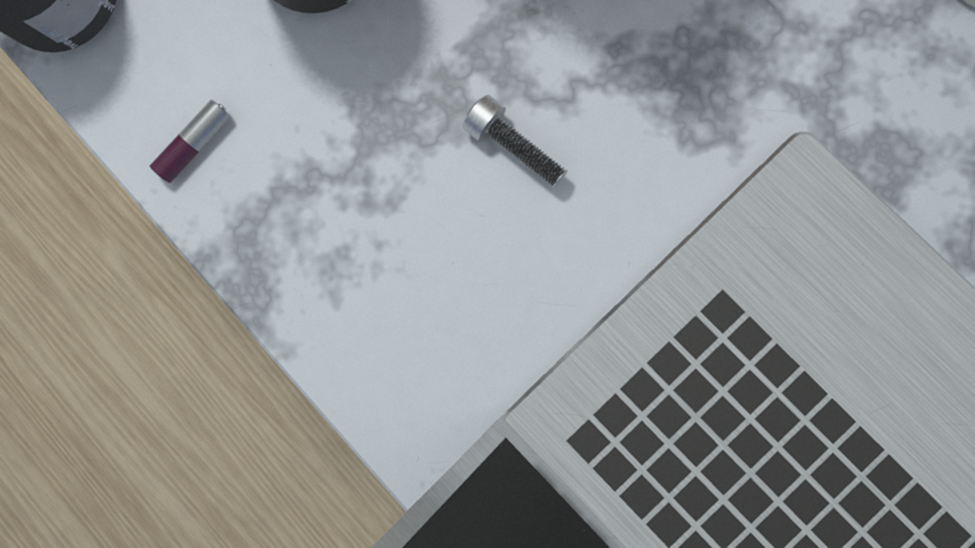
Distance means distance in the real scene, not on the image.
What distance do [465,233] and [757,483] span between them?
197 mm

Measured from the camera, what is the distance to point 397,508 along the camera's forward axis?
116.5cm

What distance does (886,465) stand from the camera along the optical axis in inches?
16.64

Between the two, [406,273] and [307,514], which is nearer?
[406,273]

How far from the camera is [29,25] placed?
445mm

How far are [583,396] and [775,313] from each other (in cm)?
10.6

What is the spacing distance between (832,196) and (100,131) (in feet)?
1.309

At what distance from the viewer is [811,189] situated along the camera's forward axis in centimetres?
43.8

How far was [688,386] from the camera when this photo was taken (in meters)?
0.433

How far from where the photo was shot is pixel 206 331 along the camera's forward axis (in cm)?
120.6

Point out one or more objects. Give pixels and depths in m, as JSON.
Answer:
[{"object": "bolt", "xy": [510, 139], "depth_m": 0.448}]

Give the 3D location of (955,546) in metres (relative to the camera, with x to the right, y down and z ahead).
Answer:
(0.228, 0.133, 0.417)

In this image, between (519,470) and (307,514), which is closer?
(519,470)

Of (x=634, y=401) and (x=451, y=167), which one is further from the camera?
(x=451, y=167)

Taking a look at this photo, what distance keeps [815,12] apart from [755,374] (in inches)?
7.74

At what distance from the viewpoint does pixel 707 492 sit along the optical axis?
428mm

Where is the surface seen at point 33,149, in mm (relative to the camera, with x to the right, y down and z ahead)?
(-663, -182, 1249)

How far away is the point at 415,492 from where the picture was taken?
452mm
